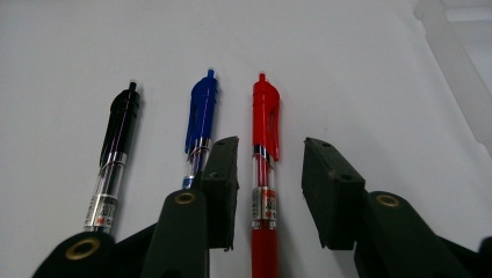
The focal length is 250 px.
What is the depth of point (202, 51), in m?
0.183
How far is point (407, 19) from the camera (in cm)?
18.7
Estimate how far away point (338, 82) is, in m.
0.162
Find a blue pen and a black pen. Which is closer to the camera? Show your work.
Blue pen: at (203, 93), depth ≈ 15.2 cm
Black pen: at (100, 217), depth ≈ 11.9 cm
Depths: 11.9 < 15.2
Answer: black pen
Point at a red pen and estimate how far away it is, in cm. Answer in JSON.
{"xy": [265, 94], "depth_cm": 15.0}
